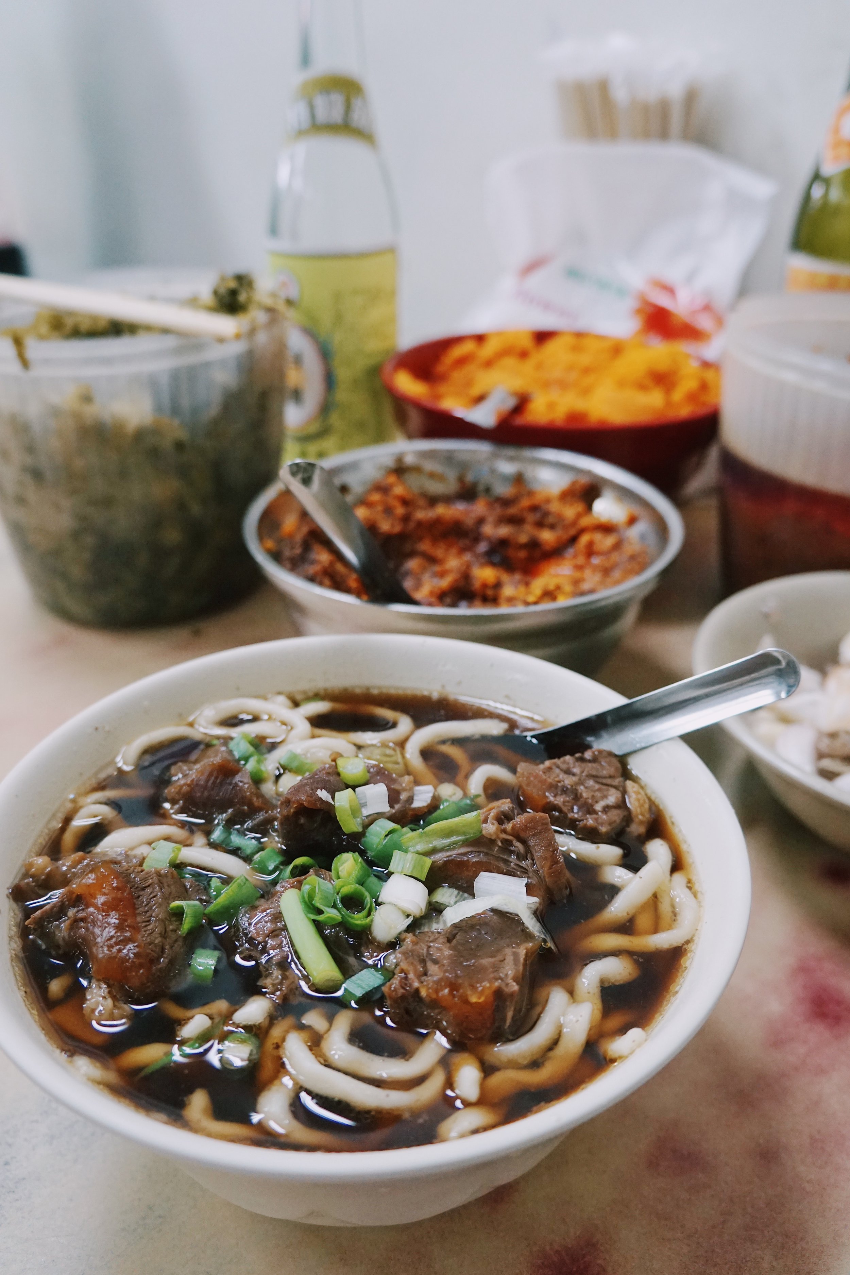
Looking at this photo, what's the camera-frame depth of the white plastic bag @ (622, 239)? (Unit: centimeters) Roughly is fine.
Roughly 64 cm

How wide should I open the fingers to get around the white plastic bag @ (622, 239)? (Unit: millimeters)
Roughly 143 mm

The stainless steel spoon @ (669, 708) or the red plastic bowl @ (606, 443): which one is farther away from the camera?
The red plastic bowl

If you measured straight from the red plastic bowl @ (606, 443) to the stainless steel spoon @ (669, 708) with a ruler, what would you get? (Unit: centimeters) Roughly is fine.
Roughly 19 cm

